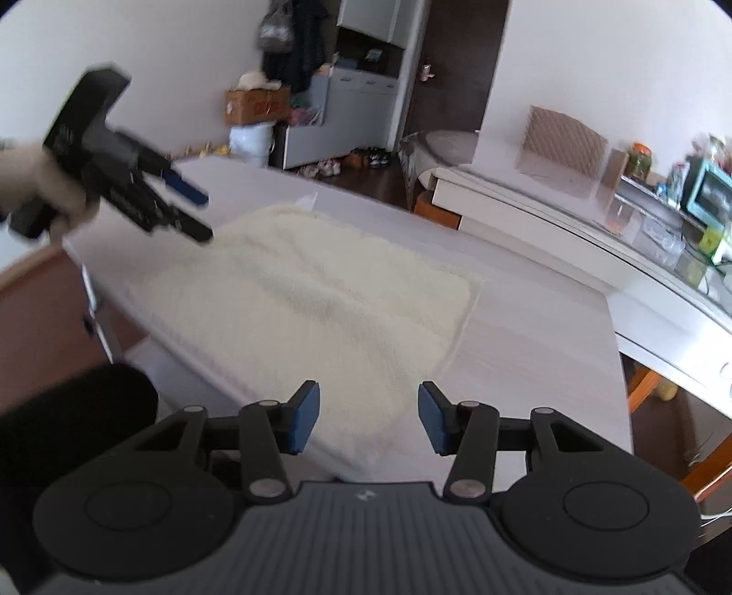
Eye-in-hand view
In this photo, of pixel 313,81 and pixel 267,329, the one closer to the camera is pixel 267,329.
Out of pixel 492,40 and pixel 240,333, closest to the camera is pixel 240,333.
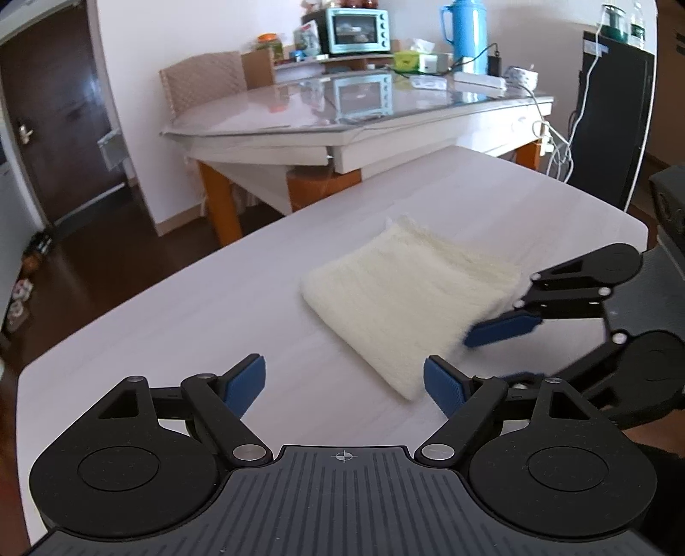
In this photo, of pixel 213,414 and pixel 159,243, the one closer to the camera is pixel 213,414.
Out of pixel 192,211 and pixel 544,153, closest to the camera is pixel 544,153.
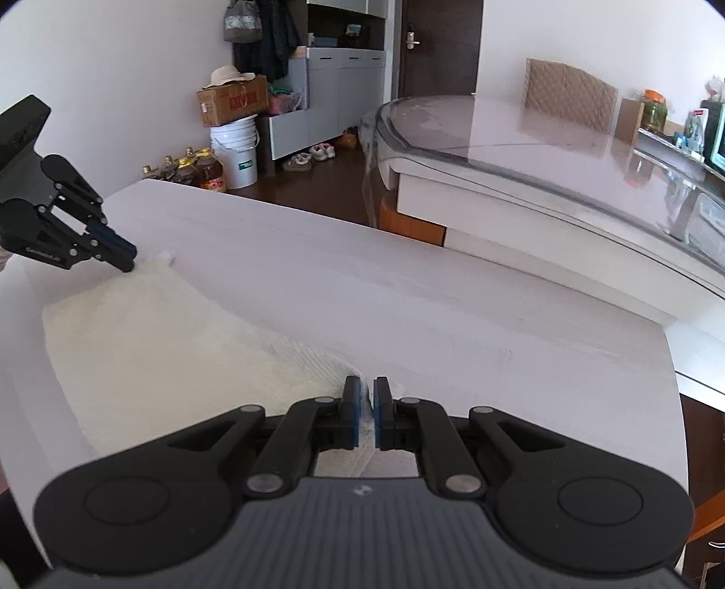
In this photo, of pixel 278,391 and pixel 491,228, the one closer to the camera is pixel 278,391.
Out of pixel 244,64 and pixel 546,488, closest to the camera is pixel 546,488.
